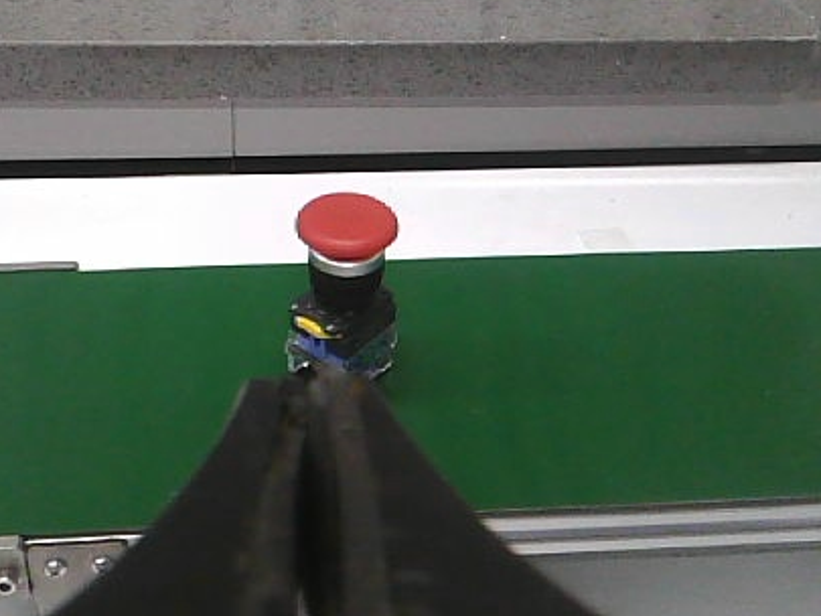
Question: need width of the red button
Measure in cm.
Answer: 3.6 cm

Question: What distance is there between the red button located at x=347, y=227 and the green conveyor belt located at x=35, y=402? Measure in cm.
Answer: 14.3 cm

